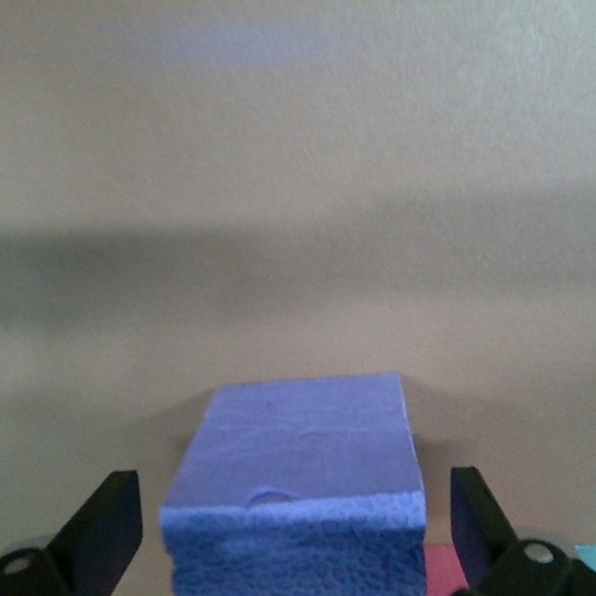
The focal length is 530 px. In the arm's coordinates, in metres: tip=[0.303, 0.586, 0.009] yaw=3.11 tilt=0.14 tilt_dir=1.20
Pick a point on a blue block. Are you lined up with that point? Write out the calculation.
Blue block: pixel (294, 506)
Going straight down, the gripper lands at: (297, 475)
Offset right in the picture: about 0.004 m
Offset up in the picture: about 0.025 m (measured parallel to the ground, though from here the point appears below the landing spot)
Picture right, in the arm's axes = (cos(yaw), sin(yaw)) = (cos(3.11), sin(3.11)) = (-1.000, 0.032)
Picture up, in the arm's axes = (-sin(yaw), cos(yaw)) = (-0.032, -1.000)
Move = offset right * picture right + offset up * picture up = 0.004 * (-1.000, 0.032) + 0.025 * (-0.032, -1.000) = (-0.005, -0.025) m
Target = tip + move = (0.303, 0.586) + (-0.005, -0.025) = (0.298, 0.561) m
Length of the move = sqrt((-0.005)^2 + (-0.025)^2) = 0.025 m
Lined up (within 0.02 m)? 0.025 >= 0.02, so no
